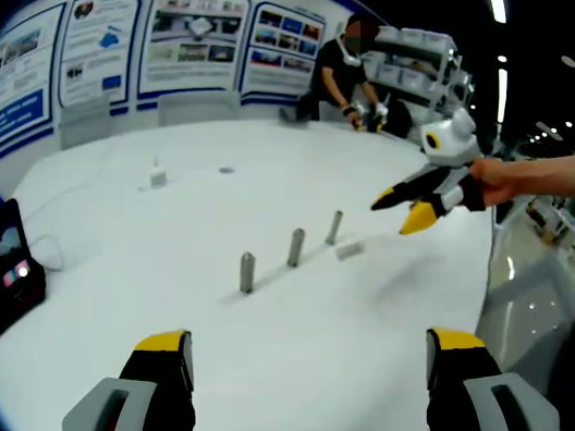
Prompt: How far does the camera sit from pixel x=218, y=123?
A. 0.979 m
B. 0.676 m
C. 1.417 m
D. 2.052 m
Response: A

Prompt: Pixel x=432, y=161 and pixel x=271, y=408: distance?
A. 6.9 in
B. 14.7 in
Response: B

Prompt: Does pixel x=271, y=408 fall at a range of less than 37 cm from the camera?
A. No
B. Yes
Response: B

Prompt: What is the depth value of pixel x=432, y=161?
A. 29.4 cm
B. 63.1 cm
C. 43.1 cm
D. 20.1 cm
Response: A

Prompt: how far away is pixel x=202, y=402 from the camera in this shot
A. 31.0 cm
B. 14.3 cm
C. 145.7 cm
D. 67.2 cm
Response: B

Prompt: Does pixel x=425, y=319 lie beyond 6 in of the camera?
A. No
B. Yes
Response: B

